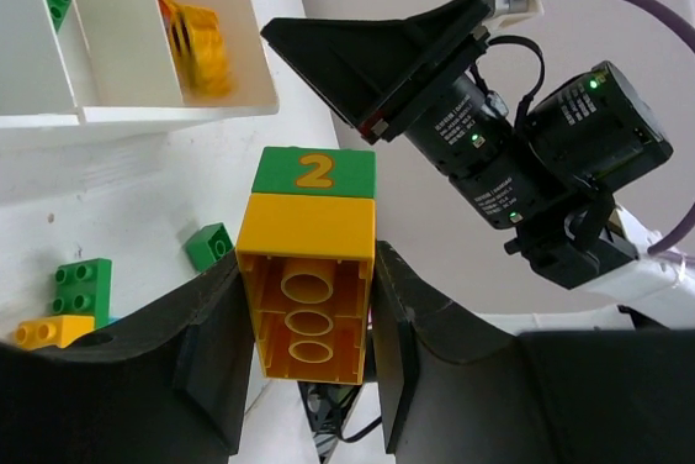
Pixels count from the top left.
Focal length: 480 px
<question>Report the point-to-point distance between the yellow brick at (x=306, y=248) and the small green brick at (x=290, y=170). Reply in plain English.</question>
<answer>Best guess: 2.8 cm.</answer>
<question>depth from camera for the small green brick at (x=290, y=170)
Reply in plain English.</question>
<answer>Around 13.1 cm.</answer>
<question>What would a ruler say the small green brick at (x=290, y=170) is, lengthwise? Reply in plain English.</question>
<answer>I'd put the small green brick at (x=290, y=170) at 3.2 cm.</answer>
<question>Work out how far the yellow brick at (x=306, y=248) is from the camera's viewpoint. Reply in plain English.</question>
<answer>11.1 cm.</answer>
